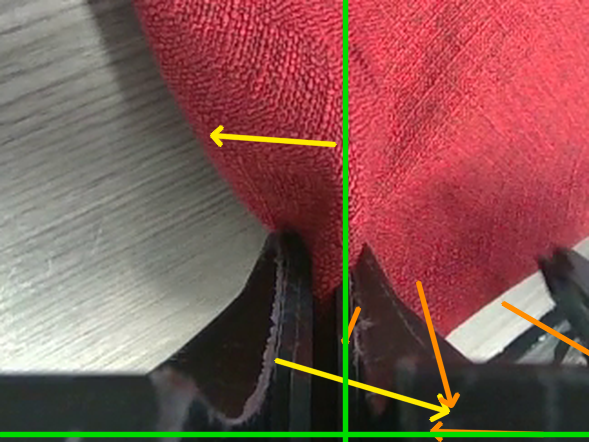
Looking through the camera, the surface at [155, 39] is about 4 in away.
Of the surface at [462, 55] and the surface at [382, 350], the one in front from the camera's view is the surface at [382, 350].
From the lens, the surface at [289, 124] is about 5 in away.
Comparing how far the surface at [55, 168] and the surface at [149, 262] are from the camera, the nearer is the surface at [55, 168].
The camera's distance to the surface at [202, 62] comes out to 5 in.
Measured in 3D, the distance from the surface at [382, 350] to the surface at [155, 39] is 2 in.
